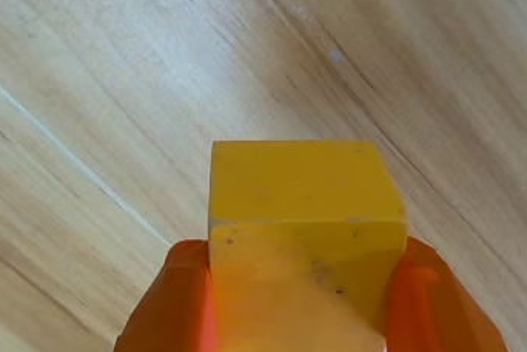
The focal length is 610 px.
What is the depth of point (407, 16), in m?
0.203
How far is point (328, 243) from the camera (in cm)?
12.8
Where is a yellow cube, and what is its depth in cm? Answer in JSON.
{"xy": [307, 215], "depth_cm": 12.6}
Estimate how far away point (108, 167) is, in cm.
23.5
